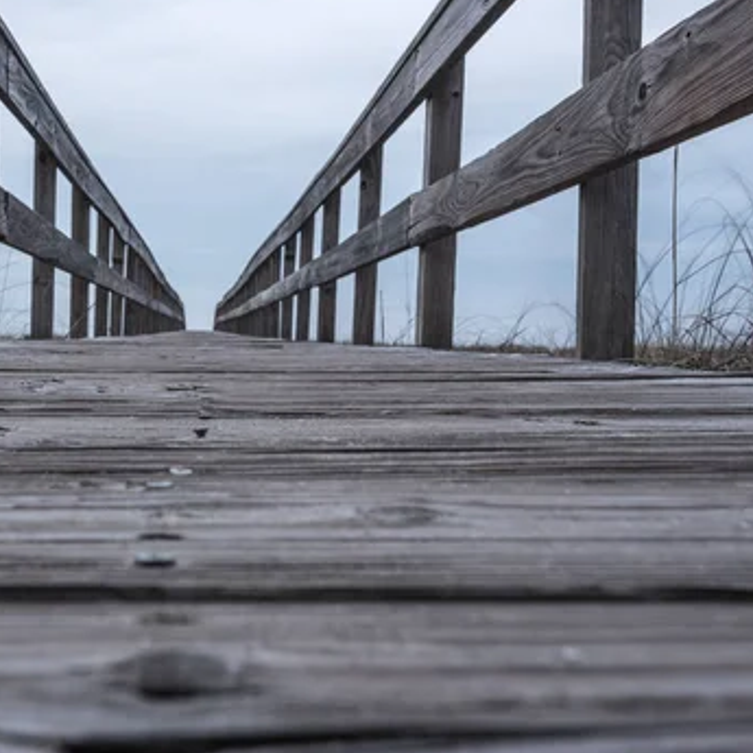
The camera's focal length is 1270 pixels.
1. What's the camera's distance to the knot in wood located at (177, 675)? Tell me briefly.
The camera is separated from the knot in wood located at (177, 675) by 187 millimetres.
